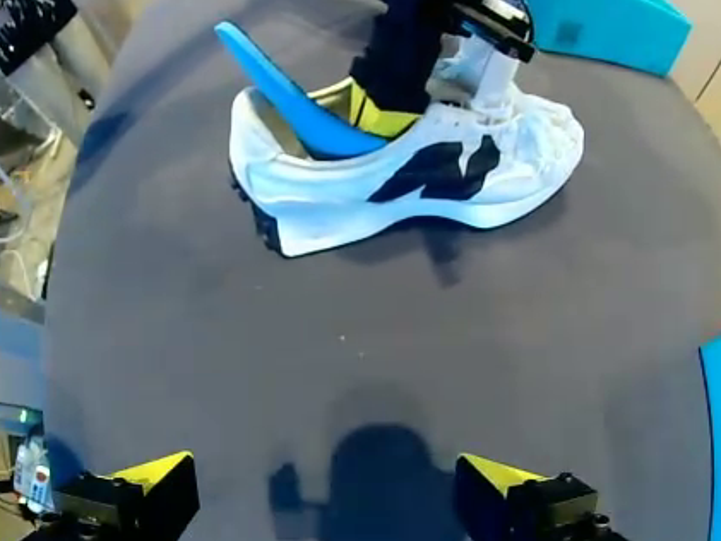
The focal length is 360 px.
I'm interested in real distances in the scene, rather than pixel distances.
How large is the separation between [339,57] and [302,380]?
365 millimetres

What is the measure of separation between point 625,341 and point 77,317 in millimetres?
496

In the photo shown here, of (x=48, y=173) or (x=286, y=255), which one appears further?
(x=48, y=173)

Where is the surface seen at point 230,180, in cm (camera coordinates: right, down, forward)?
(-11.8, -8.7, 31.2)

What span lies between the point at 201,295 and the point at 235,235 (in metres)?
0.058

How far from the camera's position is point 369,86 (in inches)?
7.00

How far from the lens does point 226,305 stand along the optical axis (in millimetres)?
263

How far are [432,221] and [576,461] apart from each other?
21.6cm

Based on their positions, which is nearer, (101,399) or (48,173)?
(101,399)

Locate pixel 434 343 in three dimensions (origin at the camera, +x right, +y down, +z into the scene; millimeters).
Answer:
(52, 50, 245)

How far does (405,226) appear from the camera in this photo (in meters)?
0.281

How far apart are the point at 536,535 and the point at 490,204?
23.4 centimetres

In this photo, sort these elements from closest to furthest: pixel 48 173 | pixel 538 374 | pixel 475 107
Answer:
1. pixel 475 107
2. pixel 538 374
3. pixel 48 173

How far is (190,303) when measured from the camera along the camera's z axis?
266mm

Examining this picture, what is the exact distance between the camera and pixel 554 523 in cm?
5.8

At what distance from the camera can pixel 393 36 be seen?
0.156m

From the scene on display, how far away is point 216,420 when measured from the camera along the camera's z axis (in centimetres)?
22.9

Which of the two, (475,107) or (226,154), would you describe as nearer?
(475,107)

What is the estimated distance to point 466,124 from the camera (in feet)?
0.673

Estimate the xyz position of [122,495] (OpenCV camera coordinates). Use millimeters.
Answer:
(-56, 51, 58)

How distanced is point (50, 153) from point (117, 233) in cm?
223.8

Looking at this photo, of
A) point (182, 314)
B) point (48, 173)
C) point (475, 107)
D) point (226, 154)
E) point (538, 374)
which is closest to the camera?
point (475, 107)

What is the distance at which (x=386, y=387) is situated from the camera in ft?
0.768
